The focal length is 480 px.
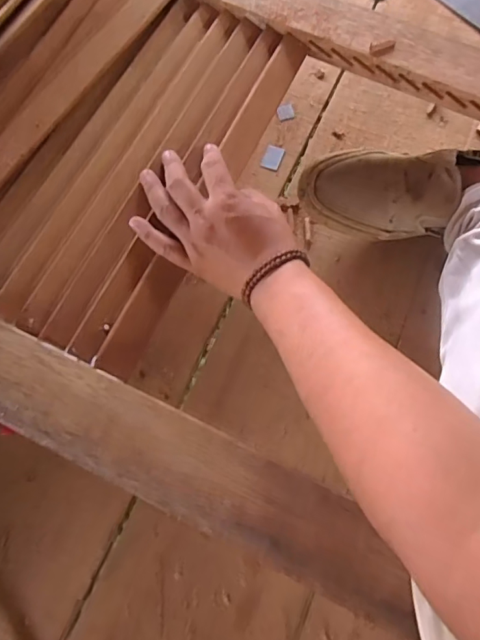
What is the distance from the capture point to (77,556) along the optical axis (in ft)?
1.799

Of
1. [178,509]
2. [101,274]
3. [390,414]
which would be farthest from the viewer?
[101,274]

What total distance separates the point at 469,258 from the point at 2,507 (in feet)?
1.726

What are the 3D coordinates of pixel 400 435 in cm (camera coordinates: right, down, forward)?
(8.2, 5.5, 25.2)

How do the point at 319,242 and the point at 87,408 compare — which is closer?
the point at 87,408

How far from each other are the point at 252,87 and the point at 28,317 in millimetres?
299

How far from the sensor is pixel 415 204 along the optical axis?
1.612ft

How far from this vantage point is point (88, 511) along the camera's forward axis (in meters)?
0.567

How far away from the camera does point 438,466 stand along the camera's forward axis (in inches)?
9.26

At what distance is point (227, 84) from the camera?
1.526ft

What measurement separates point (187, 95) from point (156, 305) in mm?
213

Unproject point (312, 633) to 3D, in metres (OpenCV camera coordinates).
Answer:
(0.070, 0.272, 0.496)

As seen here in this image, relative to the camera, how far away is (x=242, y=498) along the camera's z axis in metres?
0.376

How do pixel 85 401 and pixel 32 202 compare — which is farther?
pixel 32 202

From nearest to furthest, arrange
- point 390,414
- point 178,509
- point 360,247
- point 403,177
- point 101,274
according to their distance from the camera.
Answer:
1. point 390,414
2. point 178,509
3. point 101,274
4. point 403,177
5. point 360,247

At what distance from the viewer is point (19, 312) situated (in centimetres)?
42.9

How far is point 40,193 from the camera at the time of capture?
44.8 centimetres

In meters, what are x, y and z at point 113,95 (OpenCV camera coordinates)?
(-0.126, -0.227, 0.461)

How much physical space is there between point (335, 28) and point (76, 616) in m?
0.625

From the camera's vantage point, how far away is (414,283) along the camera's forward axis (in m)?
0.543

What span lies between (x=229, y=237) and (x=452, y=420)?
22.1 cm

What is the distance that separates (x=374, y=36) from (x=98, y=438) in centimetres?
44.9

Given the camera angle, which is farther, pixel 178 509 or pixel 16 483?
pixel 16 483
